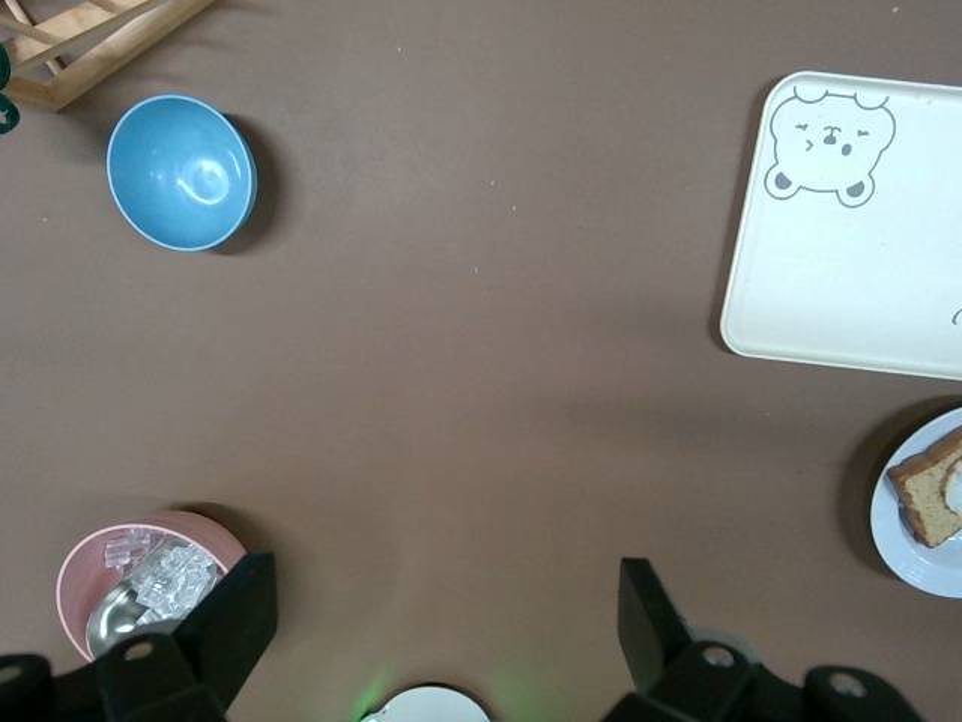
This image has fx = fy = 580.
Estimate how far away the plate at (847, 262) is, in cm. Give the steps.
True size ≈ 27.0 cm
Edge pixels: (839, 366), (870, 79)
Size in the image = sqrt((870 - 839)^2 + (366 - 79)^2) = 289 px
Depth = focal length * true size / size in the image = 580 * 27.0 / 289 = 54.2 cm
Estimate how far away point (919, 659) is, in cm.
67.2
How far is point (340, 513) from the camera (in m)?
0.655
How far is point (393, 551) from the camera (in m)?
0.664
